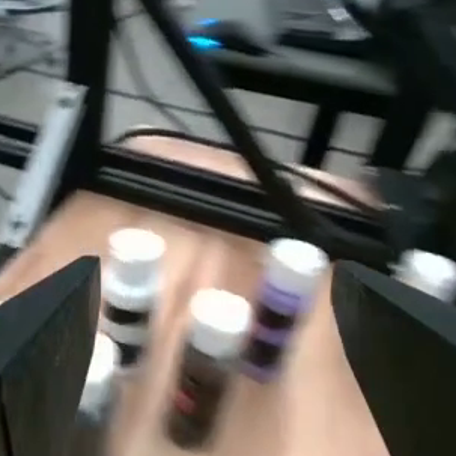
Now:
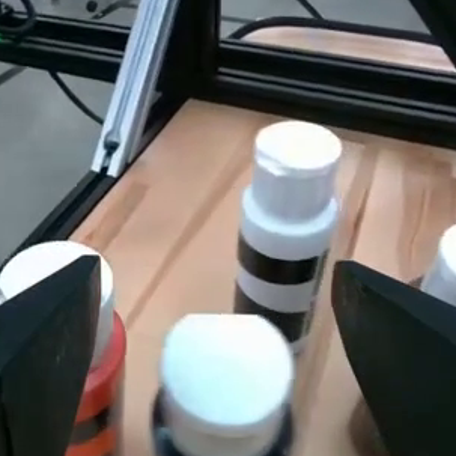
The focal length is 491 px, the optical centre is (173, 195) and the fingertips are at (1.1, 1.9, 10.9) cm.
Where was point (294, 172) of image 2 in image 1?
[133, 260]
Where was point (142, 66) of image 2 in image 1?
[46, 168]
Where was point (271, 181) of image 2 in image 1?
[120, 264]
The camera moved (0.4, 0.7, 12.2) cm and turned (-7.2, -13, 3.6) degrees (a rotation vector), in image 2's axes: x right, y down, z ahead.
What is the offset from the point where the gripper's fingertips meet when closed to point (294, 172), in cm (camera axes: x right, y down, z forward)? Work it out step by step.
In image 1: (133, 260)
Lens distortion: small
With the camera's turn undone = (133, 260) rotated by (7.2, 13, -3.6) degrees = (247, 197)
Shift in x = 247 − 294 = -47 px
Pixels from centre = 247 − 173 = 74 px
Depth = (focal length × move right − pixels from centre × move ahead) ÷ shift = (491 × 0.4 − 74 × 12.2) ÷ (-47) = (196.4 − 902.8) ÷ (-47) = -706.4 ÷ (-47) = 15.0 cm
Right of the camera = (x − centre x) × depth ÷ focal length = (294 − 173) × 15.0 ÷ 491 = 3.7 cm
Down from the camera = (y − centre y) × depth ÷ focal length = (172 − 195) × 15.0 ÷ 491 = -0.7 cm
From the fingertips = (right, down, depth) − fingertips = (3.7, -0.7, 15.0) − (1.1, 1.9, 10.9) = (2.6, -2.6, 4.1) cm
If I closed now, would that point be between the fingertips? no
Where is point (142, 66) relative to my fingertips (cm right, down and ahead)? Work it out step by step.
In image 1: (46, 168)
Lens distortion: small
With the camera's turn undone = (46, 168) rotated by (7.2, 13, -3.6) degrees = (156, 111)
Shift in y = 111 − 66 = 45 px
Pixels from centre = 111 − 195 = -84 px
Depth = (focal length × move down − pixels from centre × move ahead) ÷ shift = (491 × 0.7 − (-84) × 12.2) ÷ 45 = (343.7 − (-1024.8)) ÷ 45 = 1368.5 ÷ 45 = 30.4 cm
Right of the camera = (x − centre x) × depth ÷ focal length = (142 − 173) × 30.4 ÷ 491 = -1.9 cm
Down from the camera = (y − centre y) × depth ÷ focal length = (66 − 195) × 30.4 ÷ 491 = -8.0 cm
From the fingertips = (right, down, depth) − fingertips = (-1.9, -8.0, 30.4) − (1.1, 1.9, 10.9) = (-3.0, -9.9, 19.5) cm
If I closed now, would that point be between the fingertips? no
